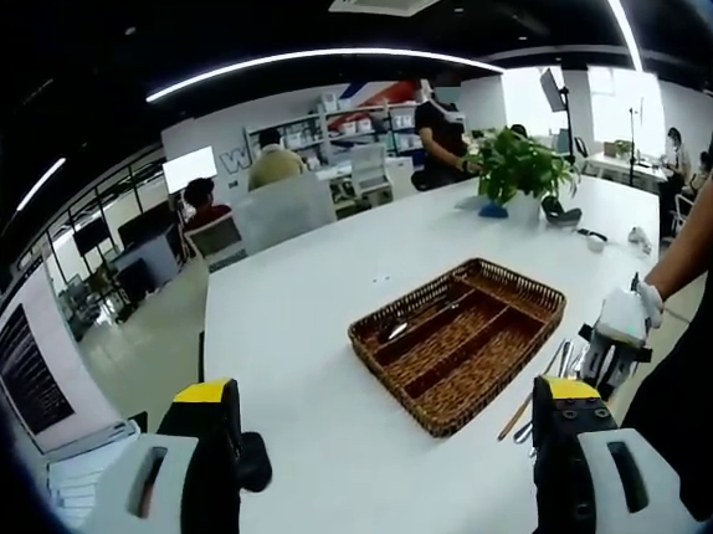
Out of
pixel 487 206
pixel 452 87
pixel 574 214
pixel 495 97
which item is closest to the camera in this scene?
pixel 574 214

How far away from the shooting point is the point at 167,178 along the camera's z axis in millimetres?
2242

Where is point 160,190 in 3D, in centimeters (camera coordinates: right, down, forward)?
(-322.4, -124.2, 326.4)

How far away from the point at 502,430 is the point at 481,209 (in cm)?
84.5

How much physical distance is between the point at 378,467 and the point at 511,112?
623.6cm

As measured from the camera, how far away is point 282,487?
0.253 meters

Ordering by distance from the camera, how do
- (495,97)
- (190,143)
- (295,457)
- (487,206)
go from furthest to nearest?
(495,97) > (190,143) > (487,206) > (295,457)

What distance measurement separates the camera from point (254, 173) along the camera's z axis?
218.3 centimetres

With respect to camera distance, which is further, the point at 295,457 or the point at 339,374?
the point at 339,374

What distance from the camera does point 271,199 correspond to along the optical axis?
115.7 centimetres

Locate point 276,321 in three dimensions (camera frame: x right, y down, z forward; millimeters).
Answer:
(-197, 131, 611)

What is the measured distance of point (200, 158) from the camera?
2.470m

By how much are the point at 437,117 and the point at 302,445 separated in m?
1.779

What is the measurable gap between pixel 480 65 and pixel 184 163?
5.506m

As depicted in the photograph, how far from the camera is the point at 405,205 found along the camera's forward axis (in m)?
1.235

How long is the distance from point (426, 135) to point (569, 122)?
1363 mm

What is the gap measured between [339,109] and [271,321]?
5.048 metres

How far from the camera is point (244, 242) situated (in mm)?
1114

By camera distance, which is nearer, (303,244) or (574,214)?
(574,214)

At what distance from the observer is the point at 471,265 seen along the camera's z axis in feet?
1.874

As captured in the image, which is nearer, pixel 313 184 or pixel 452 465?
pixel 452 465

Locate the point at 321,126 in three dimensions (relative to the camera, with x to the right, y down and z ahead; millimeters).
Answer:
(-733, -2750, 4575)

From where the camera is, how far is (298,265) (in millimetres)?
882
